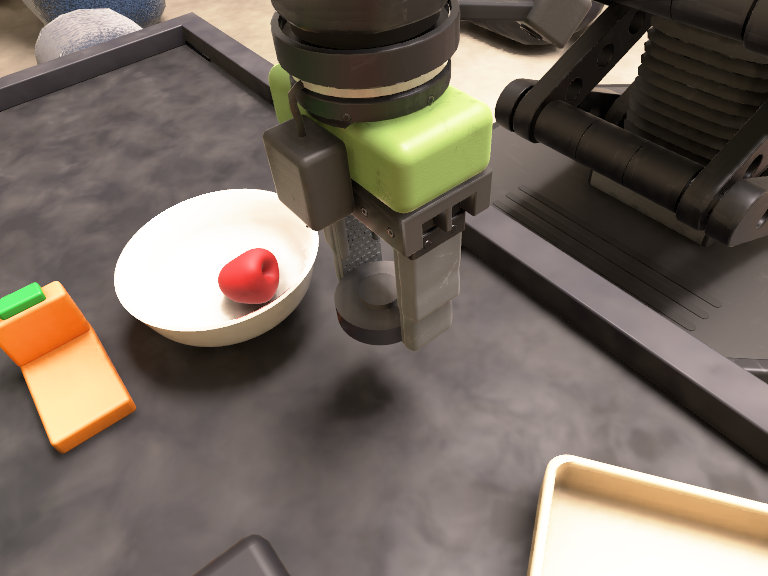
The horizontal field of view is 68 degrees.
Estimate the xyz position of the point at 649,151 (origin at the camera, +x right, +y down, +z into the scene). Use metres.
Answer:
(0.228, -0.117, 0.494)

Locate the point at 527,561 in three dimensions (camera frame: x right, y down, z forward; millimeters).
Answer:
(73, 139, 292)

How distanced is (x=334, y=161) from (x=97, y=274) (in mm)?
324

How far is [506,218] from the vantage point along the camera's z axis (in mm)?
434

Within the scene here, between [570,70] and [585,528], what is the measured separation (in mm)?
433

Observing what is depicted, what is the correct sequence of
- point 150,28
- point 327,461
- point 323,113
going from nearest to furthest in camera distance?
point 323,113, point 327,461, point 150,28

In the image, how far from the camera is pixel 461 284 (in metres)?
0.426

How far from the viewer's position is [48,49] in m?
1.246

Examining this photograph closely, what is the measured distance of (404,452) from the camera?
1.109 ft

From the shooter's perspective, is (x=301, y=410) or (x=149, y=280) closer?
(x=301, y=410)

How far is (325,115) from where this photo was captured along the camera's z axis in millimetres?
212

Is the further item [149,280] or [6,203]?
[6,203]

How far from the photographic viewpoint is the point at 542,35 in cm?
24.4

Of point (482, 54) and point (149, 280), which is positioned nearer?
point (149, 280)

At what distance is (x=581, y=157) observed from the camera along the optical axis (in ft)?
1.761

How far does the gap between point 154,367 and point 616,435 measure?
11.87 inches

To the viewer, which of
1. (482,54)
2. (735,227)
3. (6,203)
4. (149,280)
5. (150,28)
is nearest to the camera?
(149,280)

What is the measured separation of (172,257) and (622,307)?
32.4cm

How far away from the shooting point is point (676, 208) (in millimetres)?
487

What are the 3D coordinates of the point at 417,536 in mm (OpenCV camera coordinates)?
(18, 132, 305)

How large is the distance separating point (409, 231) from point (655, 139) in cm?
50.6

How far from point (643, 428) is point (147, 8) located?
177.1 centimetres

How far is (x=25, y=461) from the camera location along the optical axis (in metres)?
0.353
